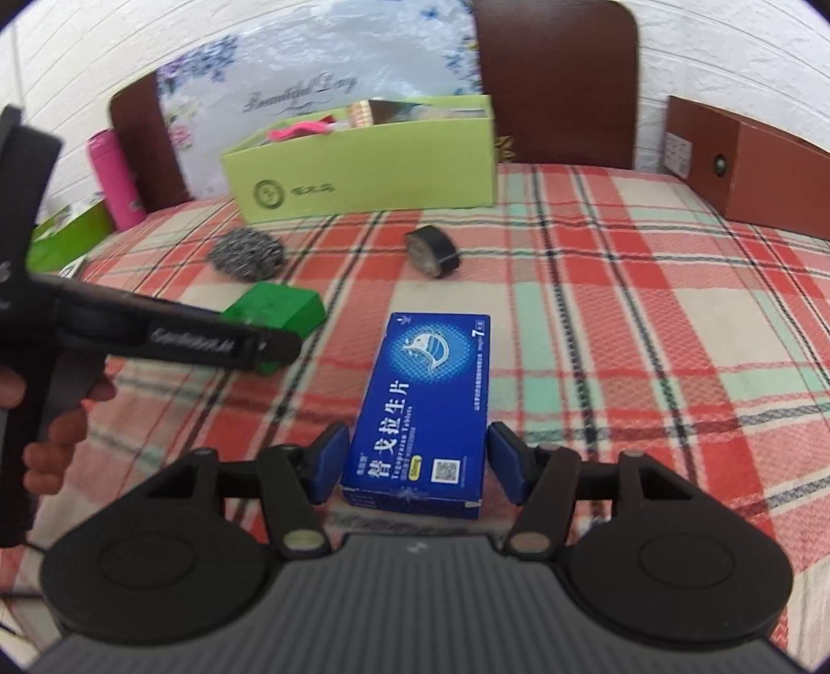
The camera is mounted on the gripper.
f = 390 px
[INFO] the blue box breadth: 4.6 cm.
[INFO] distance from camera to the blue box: 12.8 cm.
